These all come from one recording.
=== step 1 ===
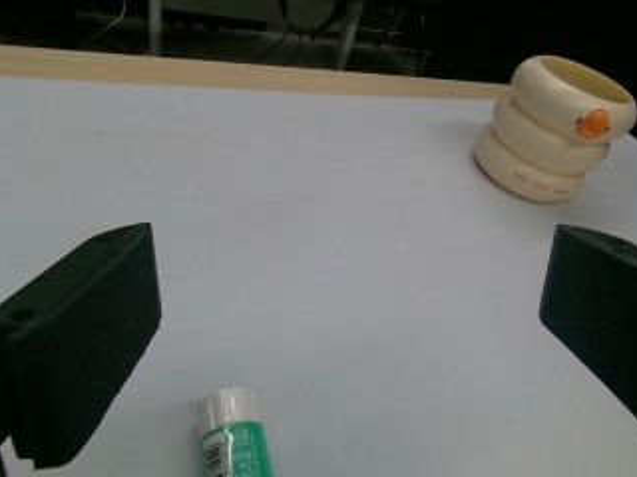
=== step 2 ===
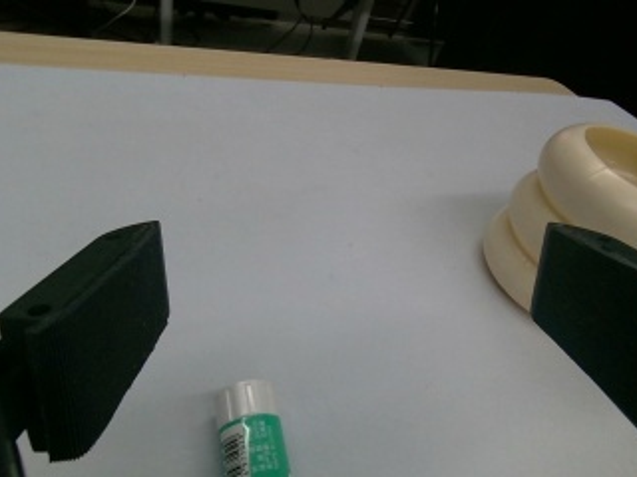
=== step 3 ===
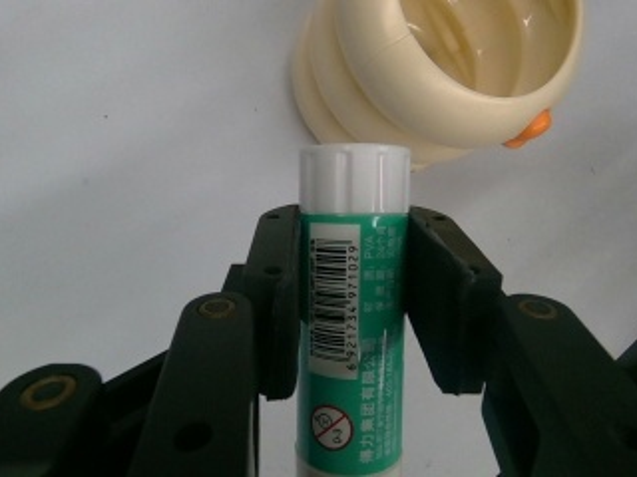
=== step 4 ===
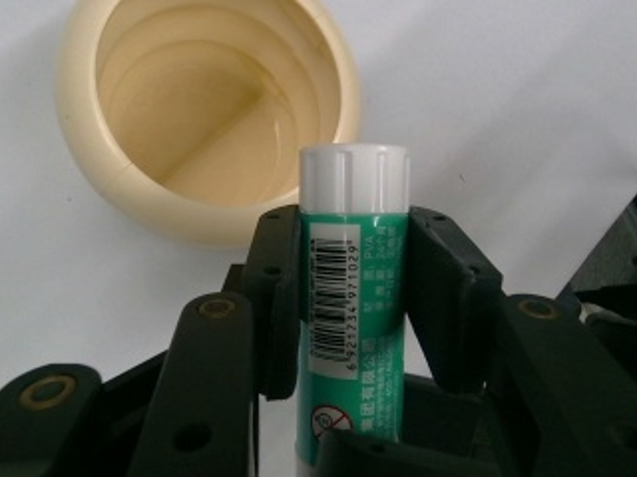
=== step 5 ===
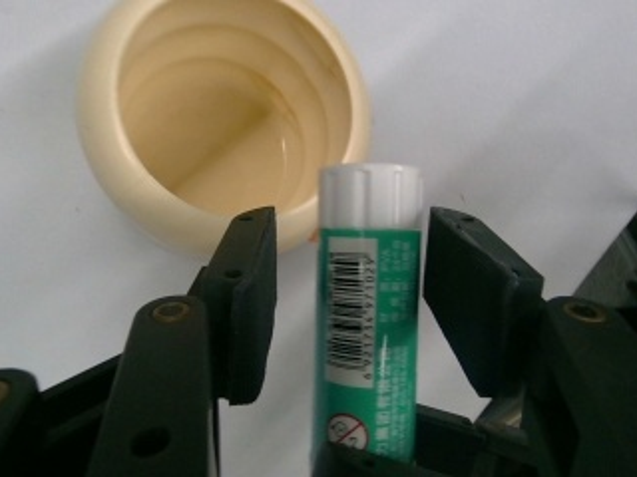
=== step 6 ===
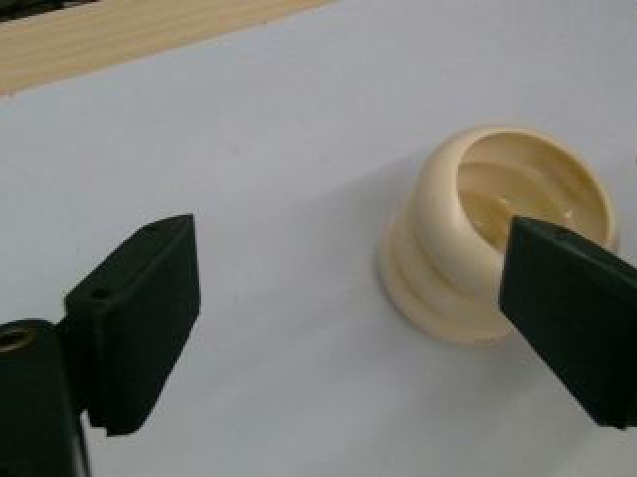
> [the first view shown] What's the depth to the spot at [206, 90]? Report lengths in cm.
37.9
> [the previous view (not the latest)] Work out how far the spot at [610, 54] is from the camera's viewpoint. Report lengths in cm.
34.9
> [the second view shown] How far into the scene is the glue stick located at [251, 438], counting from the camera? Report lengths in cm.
15.7
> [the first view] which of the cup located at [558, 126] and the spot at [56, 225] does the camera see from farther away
cup located at [558, 126]
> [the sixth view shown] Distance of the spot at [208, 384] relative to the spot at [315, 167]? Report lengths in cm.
16.1
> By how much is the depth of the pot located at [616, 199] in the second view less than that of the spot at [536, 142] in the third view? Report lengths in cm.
7.0
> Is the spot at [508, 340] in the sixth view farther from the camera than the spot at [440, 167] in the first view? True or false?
false
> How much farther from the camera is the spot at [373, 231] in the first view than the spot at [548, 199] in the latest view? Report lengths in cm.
5.6
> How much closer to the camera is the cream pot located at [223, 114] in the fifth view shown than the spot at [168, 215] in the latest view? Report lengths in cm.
4.7
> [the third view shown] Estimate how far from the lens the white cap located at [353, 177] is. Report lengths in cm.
8.1
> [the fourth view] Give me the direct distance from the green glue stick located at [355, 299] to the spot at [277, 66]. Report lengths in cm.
14.6
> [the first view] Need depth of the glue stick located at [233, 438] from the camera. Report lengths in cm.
15.9
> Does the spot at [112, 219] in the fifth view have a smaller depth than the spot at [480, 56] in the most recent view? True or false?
true
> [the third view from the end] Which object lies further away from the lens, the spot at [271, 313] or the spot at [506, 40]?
spot at [506, 40]
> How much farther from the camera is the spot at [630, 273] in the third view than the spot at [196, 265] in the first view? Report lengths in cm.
6.1
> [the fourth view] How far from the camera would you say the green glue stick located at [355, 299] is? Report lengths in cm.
8.2
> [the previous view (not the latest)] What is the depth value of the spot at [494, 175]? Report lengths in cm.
30.2
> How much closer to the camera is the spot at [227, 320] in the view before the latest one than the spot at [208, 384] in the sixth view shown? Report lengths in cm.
16.6
